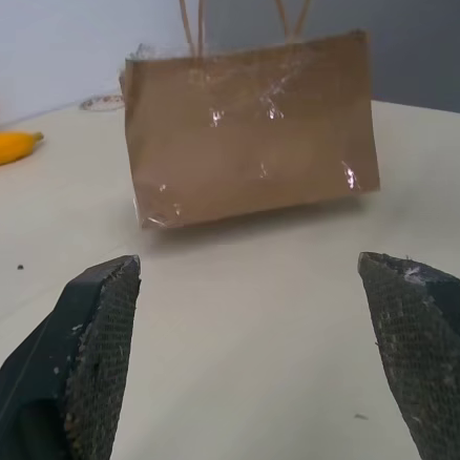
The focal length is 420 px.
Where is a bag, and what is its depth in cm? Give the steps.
Location: (234, 133)
Opposite edges: (125, 105), (370, 84)
Size in pixels = √((370 − 125)² + (105 − 84)²) = 246 px
Actual size ≈ 19.6 cm
Distance from the camera = focal length × actual size / size in pixels = 420 × 19.6 / 246 = 33.5 cm
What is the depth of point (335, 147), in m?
0.34
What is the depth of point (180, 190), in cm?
31.6
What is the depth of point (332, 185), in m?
0.34
